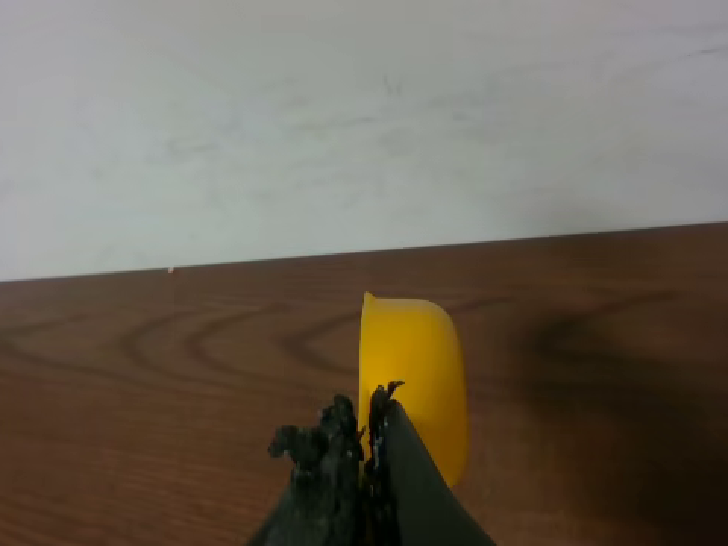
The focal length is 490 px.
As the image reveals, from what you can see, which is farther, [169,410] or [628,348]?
[169,410]

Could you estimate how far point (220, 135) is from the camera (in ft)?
1.342

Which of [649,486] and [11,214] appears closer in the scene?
[649,486]

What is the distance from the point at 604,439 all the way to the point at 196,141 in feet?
1.246

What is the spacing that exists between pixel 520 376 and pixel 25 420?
46.4 centimetres

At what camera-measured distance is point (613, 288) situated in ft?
1.226

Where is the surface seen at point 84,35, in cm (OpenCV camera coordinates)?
(-21.4, -18.1, 36.6)

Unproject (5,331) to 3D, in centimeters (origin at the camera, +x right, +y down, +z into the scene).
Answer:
(-43.8, 7.1, 58.4)

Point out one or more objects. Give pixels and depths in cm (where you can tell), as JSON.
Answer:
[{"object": "pale wall", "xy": [325, 123], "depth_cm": 38.2}, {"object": "scoop", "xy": [420, 378]}]

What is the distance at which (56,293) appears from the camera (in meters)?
0.603

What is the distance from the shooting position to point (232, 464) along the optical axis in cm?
36.9

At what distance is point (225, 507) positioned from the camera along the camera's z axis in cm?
34.8

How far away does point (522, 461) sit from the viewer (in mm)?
309

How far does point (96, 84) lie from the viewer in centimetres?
39.5

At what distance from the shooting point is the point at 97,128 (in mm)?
428

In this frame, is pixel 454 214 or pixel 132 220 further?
pixel 132 220

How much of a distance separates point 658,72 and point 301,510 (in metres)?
0.353

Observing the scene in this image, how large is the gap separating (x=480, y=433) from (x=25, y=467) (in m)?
0.399
